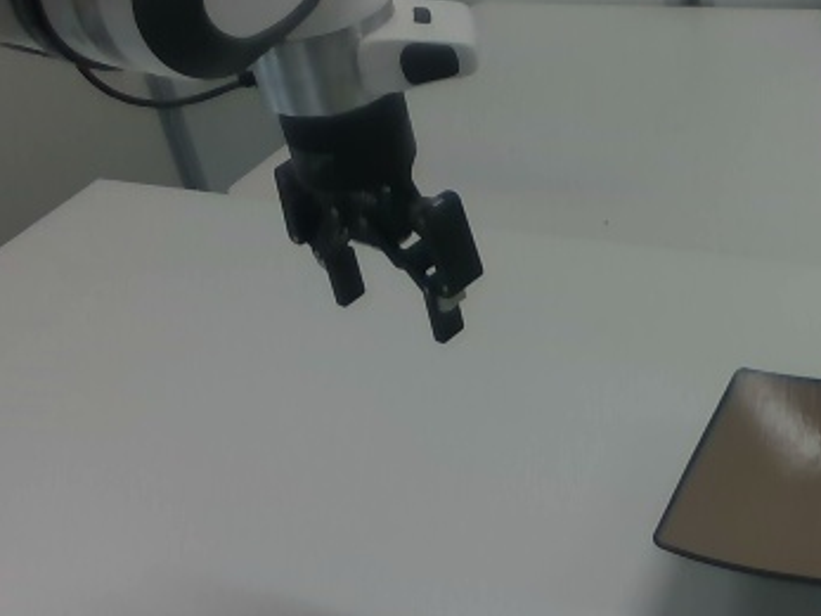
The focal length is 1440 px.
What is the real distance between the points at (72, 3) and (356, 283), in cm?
30.4
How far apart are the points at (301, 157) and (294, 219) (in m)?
0.10
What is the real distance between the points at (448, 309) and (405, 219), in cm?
6.5
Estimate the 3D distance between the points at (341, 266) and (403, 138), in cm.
13.3
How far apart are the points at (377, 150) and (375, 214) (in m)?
0.05
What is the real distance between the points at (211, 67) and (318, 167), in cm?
13.1
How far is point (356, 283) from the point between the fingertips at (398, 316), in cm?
4.5
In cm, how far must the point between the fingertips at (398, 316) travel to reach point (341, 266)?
5.1
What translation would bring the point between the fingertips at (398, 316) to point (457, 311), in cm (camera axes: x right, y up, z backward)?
4.2, 0.3, 4.3
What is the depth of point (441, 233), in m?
0.85
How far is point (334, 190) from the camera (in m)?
0.84
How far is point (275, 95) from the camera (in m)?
0.81
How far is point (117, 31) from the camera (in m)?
0.70
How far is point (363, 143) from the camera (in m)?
0.83
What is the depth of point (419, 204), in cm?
84.9
